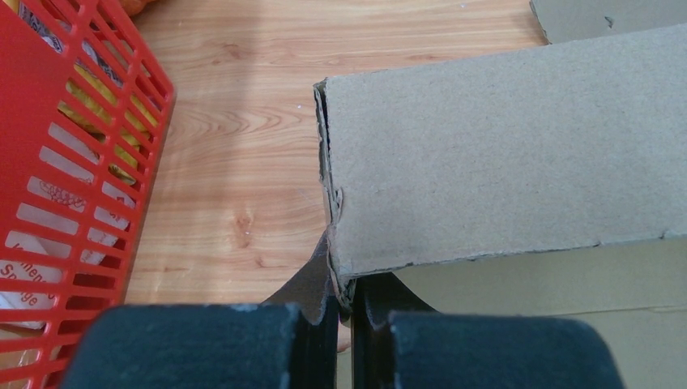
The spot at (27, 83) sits 0.18 m from the camera.
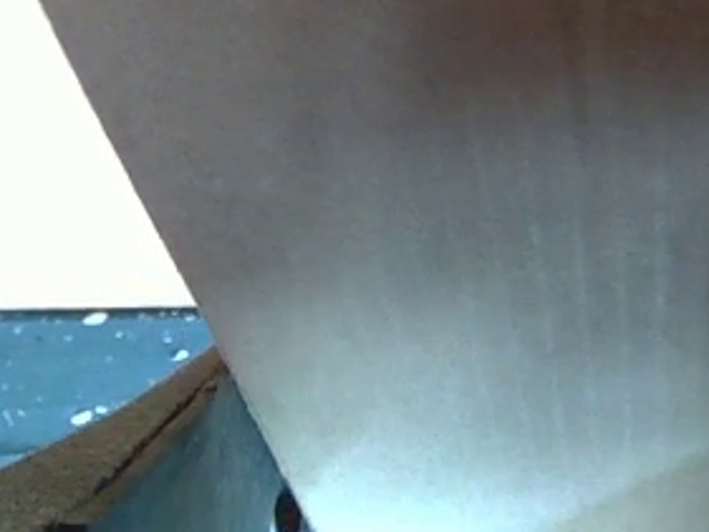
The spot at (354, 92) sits 0.07 m from the camera.
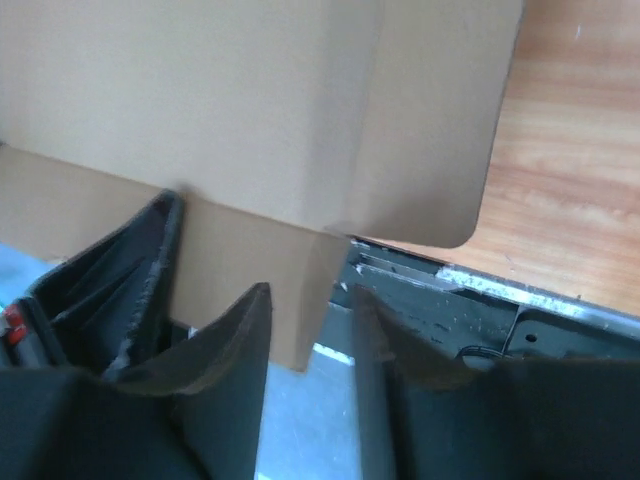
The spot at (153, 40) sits 0.19 m from the camera.
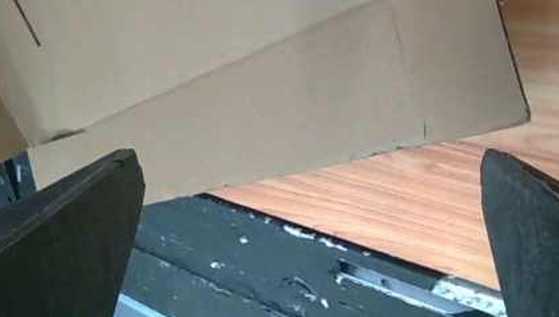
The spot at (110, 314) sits 0.13 m from the camera.
